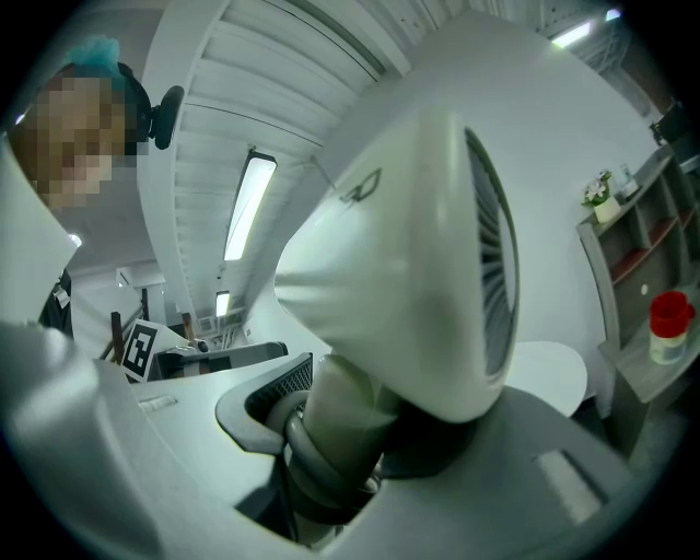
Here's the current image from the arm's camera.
(1) How far would I have to move to get from the point at (267, 167) to the point at (246, 211) in a straight line (centimeters)? Digits only.
Solution: 38.2
(2) Give me the direct distance from the point at (224, 216) to the point at (226, 238). Give it in centimeters. Digits only.
Solution: 36.3
(3) Is the point at (221, 305) more in the foreground than the point at (246, 211)?
Solution: no
(4) How far back from the lens is the point at (224, 216) (centimeters)? Digits only.
Solution: 132.9
